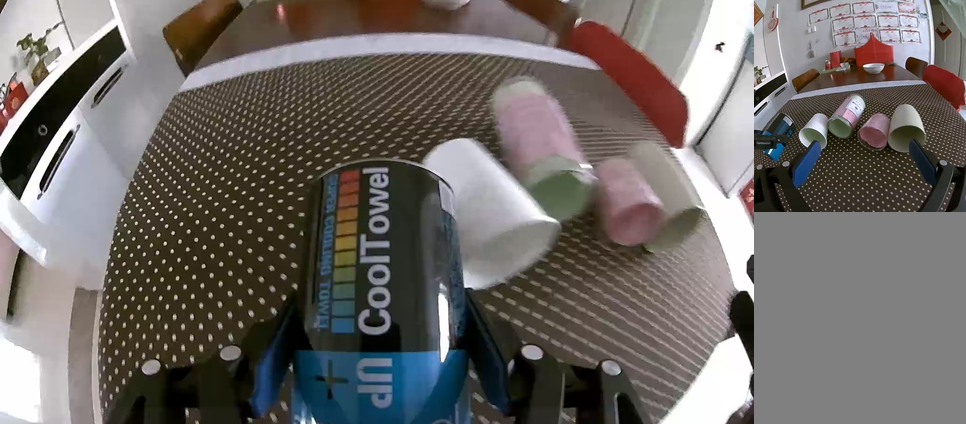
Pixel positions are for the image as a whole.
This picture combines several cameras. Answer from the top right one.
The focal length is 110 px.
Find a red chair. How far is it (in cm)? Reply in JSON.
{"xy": [944, 84], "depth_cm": 51.9}
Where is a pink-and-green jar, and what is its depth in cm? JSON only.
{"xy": [846, 118], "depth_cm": 25.7}
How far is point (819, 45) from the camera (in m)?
1.12
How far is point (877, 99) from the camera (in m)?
0.44
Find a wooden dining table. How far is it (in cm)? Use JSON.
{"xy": [857, 76], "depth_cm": 77.8}
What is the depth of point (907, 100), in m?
0.41
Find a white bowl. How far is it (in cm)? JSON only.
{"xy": [873, 68], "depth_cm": 75.2}
